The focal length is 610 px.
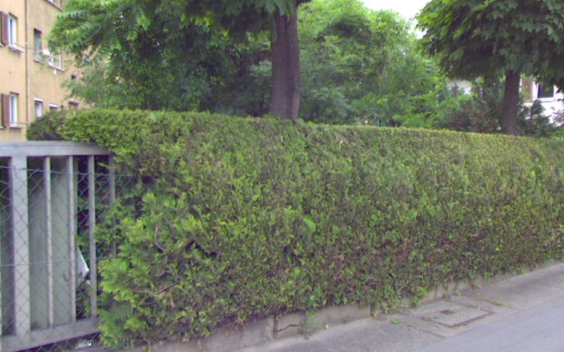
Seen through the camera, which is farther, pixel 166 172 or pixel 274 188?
pixel 274 188

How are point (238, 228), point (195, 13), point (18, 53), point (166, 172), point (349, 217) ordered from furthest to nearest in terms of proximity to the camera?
point (18, 53)
point (195, 13)
point (349, 217)
point (238, 228)
point (166, 172)

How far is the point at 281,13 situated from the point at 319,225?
1536 mm

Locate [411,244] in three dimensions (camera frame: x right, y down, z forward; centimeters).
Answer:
(115, 59, 558)

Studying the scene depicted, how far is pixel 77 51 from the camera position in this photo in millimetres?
12526

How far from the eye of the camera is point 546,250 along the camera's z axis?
7.94 meters

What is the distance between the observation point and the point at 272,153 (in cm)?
431

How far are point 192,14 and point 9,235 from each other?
8.49 ft

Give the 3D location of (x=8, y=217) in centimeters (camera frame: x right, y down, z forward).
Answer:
(-153, 22, 333)

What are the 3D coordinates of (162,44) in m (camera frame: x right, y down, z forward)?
(-2.53, -2.69, 12.75)

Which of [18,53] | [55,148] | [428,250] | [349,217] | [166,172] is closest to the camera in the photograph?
[55,148]

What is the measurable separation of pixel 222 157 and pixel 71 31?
27.2 feet

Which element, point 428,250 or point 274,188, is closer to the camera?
point 274,188

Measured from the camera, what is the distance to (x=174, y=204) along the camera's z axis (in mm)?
3725

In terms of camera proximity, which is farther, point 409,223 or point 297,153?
point 409,223

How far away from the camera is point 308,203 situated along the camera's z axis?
453 cm

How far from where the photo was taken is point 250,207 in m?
4.09

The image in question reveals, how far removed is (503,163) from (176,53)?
292 inches

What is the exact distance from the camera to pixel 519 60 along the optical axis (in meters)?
7.29

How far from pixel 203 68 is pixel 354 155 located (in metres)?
8.32

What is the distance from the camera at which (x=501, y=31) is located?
7115mm

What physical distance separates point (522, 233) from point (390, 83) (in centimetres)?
612

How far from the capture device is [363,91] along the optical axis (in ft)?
42.9
